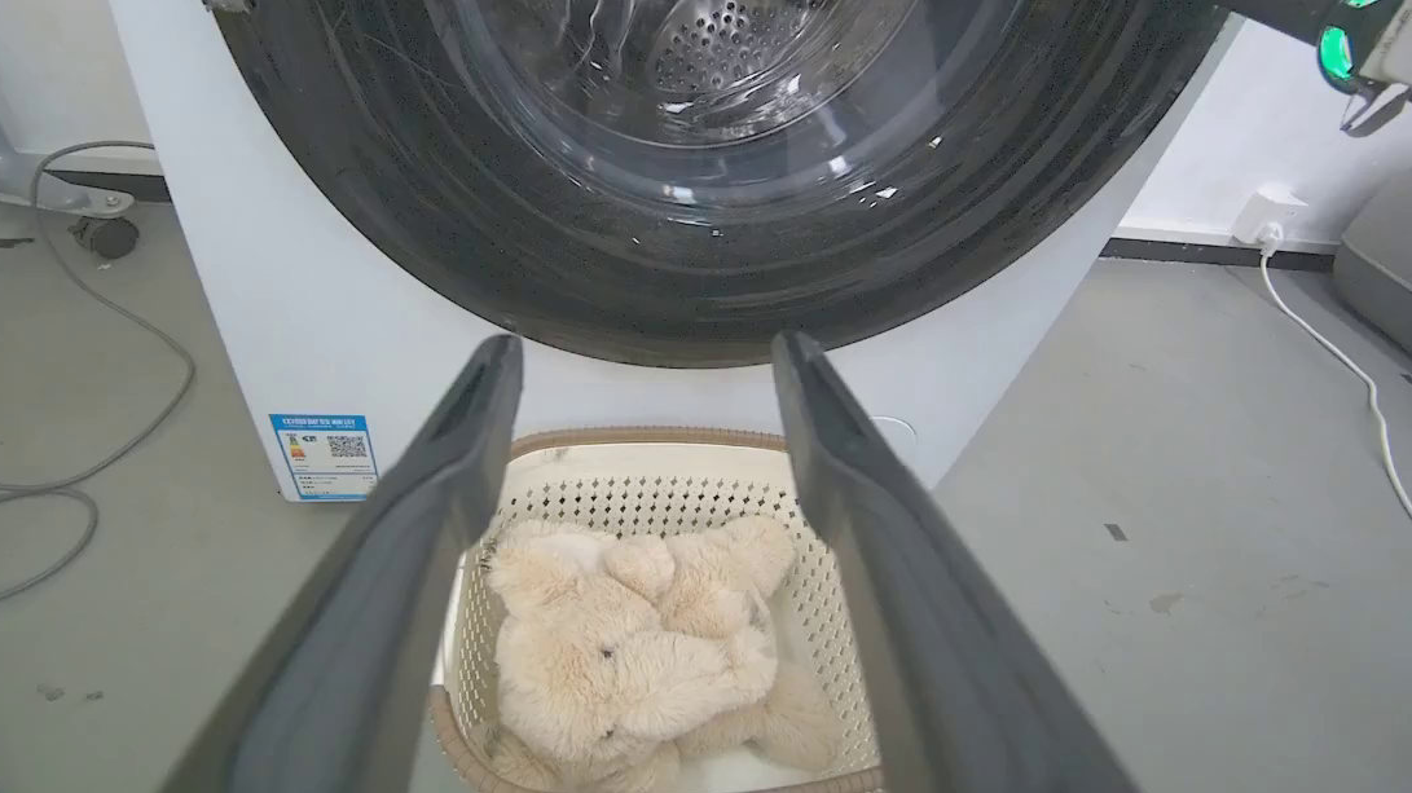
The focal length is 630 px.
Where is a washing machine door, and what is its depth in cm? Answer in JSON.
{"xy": [641, 278], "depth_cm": 39.7}
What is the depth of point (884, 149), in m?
0.41
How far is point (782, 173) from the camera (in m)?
0.43
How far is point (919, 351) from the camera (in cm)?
50.9
